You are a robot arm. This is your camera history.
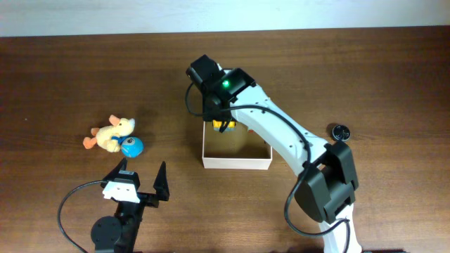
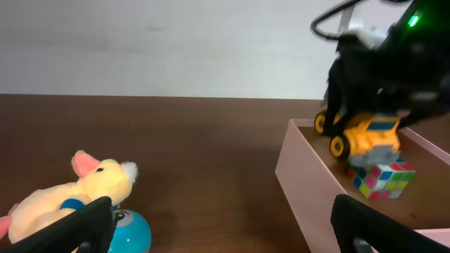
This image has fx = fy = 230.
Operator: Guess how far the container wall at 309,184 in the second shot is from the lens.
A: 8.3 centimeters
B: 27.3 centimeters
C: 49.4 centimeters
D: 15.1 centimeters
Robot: B
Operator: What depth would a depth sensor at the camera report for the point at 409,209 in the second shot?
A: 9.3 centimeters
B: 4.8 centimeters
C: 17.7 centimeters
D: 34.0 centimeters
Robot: D
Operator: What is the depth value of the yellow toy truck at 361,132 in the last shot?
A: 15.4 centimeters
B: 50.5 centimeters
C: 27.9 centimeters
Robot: C
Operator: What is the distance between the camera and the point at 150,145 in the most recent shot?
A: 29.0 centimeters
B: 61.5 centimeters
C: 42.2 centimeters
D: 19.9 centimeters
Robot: C
